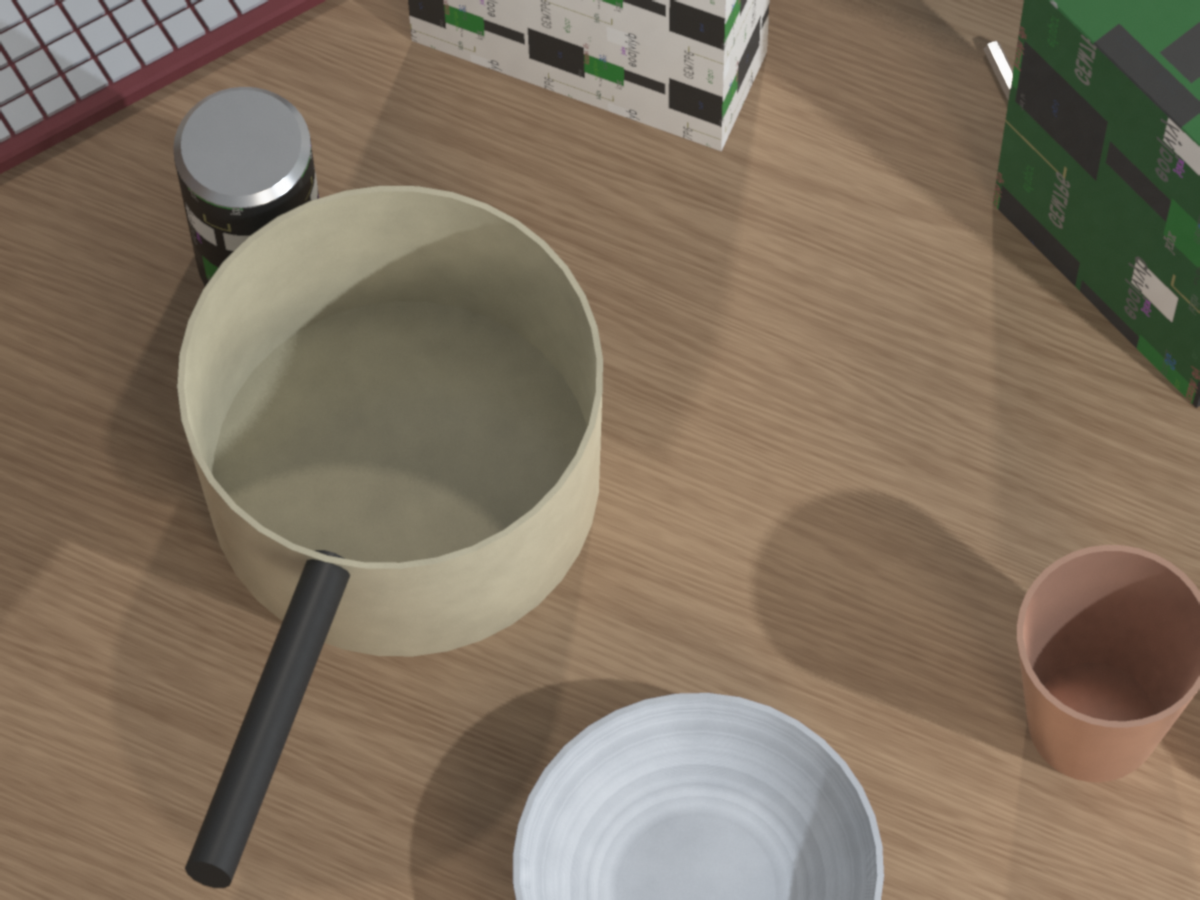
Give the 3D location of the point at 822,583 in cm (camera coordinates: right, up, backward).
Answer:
(10.8, -6.5, -207.3)

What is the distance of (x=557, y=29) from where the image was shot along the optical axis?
2129 mm

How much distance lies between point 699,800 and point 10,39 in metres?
0.54

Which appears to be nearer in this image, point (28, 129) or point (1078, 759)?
point (1078, 759)

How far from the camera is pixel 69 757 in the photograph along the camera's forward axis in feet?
6.69

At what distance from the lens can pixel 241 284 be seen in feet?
6.71

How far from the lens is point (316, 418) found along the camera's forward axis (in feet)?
6.92

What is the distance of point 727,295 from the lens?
2.14m

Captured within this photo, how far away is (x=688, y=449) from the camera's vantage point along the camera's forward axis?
2.10 meters

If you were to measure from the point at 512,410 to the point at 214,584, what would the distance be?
0.17 metres

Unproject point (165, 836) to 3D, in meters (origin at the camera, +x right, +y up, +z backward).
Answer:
(-0.207, -0.184, -2.022)

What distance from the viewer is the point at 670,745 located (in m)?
2.02

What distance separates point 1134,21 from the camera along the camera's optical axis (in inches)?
76.68

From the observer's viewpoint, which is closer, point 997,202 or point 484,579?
point 484,579

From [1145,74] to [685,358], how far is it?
1.004 feet

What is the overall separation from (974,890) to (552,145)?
1.473 ft

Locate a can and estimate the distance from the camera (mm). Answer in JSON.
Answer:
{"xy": [240, 169], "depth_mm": 2034}

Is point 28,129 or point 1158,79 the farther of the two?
point 28,129
